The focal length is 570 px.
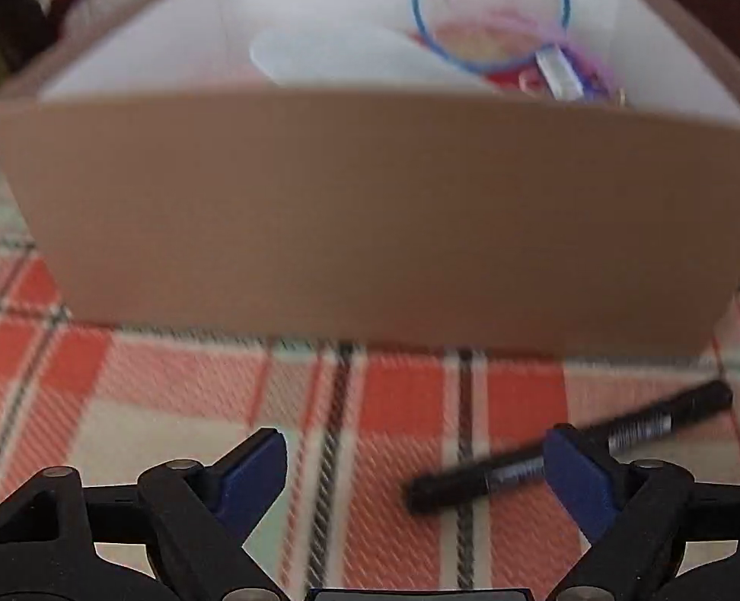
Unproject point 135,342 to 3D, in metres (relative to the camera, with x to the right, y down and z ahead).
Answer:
(-0.111, 0.020, 0.253)

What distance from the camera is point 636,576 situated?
0.061 metres

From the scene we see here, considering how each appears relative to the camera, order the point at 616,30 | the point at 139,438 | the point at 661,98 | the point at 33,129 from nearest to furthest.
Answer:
1. the point at 33,129
2. the point at 139,438
3. the point at 661,98
4. the point at 616,30

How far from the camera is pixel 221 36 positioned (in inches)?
14.97

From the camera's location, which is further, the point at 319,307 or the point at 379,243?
the point at 319,307

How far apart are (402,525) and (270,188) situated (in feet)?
0.415

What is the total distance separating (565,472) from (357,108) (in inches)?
4.57

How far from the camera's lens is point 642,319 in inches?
8.49

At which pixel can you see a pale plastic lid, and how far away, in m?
[342,51], 0.321 m

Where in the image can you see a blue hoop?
[491, 4]

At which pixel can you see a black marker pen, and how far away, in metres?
(663, 417), 0.203 metres

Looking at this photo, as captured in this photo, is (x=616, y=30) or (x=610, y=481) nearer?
(x=610, y=481)

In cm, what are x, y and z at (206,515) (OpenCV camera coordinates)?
(-2.6, 3.3, 8.2)

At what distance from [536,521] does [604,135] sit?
13.6 cm

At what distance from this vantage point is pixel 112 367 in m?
0.244

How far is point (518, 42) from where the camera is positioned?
1.111 feet

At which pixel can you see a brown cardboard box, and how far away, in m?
(396, 218), 0.193 m

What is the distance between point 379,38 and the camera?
324 millimetres

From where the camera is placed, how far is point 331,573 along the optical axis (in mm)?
181

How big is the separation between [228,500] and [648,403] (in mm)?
180

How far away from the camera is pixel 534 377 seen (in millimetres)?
232
